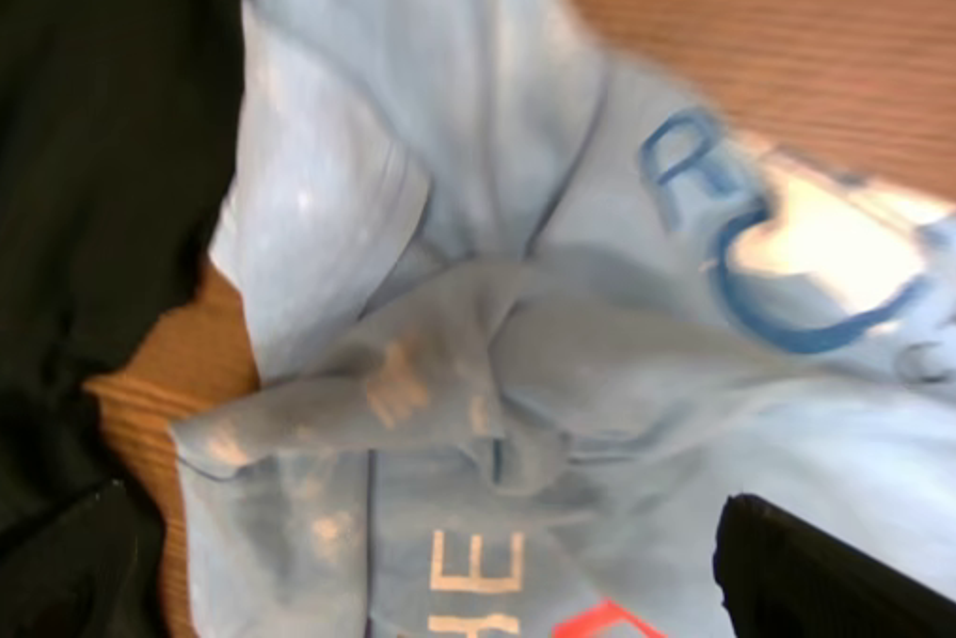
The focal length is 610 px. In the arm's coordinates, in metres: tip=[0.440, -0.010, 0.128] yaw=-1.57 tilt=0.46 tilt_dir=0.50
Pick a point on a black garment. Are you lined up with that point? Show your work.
Black garment: at (36, 76)
Going straight down, the gripper lands at: (498, 394)
Offset right in the image ≈ -0.163 m
Offset up in the image ≈ 0.104 m
Image right, in the arm's axes = (cos(yaw), sin(yaw)) = (cos(-1.57), sin(-1.57)) = (0.001, -1.000)
Image up, in the arm's axes = (-sin(yaw), cos(yaw)) = (1.000, 0.001)
Move = offset right × image right + offset up × image up = -0.163 × (0.001, -1.000) + 0.104 × (1.000, 0.001) = (0.104, 0.163) m
New position = tip + move = (0.440, -0.010) + (0.104, 0.163) = (0.544, 0.153) m
Length of the move = √(0.104² + 0.163²) = 0.193 m
Lined up (within 0.02 m)? 0.193 ≥ 0.02, so no
